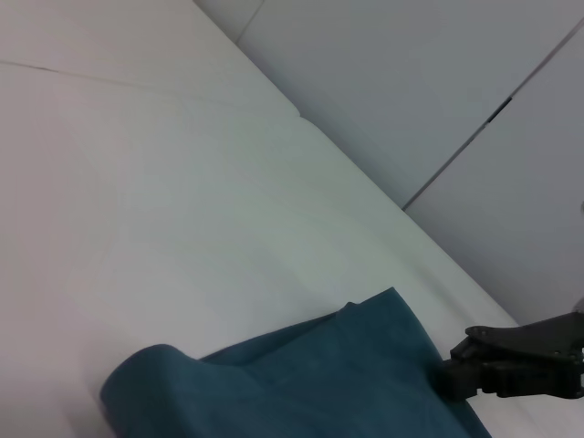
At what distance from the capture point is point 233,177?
0.499 m

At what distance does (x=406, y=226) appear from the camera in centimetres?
73.1

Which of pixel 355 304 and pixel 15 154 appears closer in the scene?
pixel 15 154

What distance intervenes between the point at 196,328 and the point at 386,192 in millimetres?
555

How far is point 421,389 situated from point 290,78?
601 mm

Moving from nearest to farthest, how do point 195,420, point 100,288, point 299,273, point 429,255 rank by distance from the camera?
point 195,420 → point 100,288 → point 299,273 → point 429,255

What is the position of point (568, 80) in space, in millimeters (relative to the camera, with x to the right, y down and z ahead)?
(350, -176, 695)

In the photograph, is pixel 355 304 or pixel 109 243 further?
pixel 355 304

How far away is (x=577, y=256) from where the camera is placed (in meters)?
0.713

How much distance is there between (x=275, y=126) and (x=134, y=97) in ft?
0.772

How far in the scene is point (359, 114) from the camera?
82.8 cm

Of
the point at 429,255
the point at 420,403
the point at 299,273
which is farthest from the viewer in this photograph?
the point at 429,255

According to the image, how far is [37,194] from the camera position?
1.026 feet

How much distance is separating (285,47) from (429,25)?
8.84 inches

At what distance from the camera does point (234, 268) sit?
0.384m

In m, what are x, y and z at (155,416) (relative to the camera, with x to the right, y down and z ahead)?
(-0.056, 0.083, 0.240)

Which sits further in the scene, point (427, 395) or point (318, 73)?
point (318, 73)

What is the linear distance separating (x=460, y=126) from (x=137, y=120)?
1.549 ft

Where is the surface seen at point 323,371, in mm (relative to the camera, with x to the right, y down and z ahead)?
(23, 92, 342)

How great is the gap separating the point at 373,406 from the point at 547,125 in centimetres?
51.7

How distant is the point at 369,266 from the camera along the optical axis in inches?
21.44

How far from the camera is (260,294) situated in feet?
1.245

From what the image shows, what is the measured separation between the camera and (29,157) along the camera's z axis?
0.333 meters
